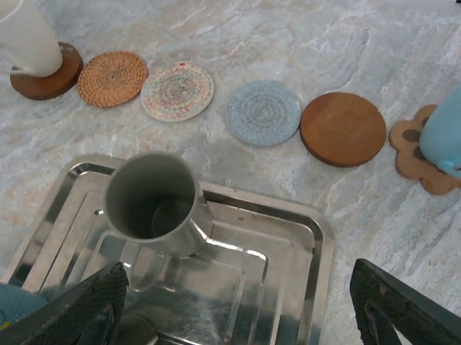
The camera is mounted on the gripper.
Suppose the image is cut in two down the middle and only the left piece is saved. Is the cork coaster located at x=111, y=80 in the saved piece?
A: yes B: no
A
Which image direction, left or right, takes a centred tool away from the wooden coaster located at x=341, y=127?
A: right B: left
B
